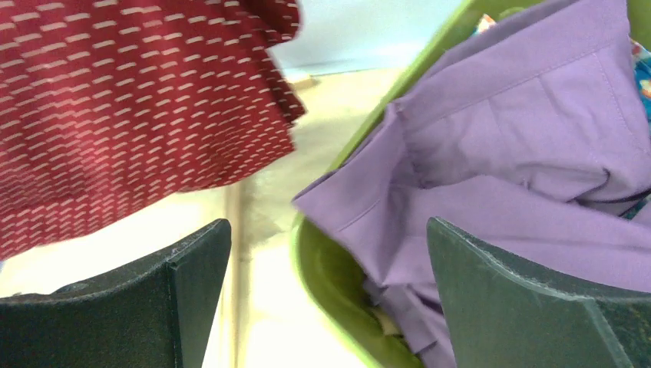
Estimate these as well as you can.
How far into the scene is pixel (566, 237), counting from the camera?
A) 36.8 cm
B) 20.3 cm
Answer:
B)
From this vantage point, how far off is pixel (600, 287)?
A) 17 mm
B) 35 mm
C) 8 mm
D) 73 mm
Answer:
D)
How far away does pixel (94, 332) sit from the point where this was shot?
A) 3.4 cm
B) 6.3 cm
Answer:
B)
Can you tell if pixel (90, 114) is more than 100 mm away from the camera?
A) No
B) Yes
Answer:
B)
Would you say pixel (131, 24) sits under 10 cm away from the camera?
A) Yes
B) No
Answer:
B)
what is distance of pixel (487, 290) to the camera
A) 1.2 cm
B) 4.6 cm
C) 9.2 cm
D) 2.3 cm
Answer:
C)
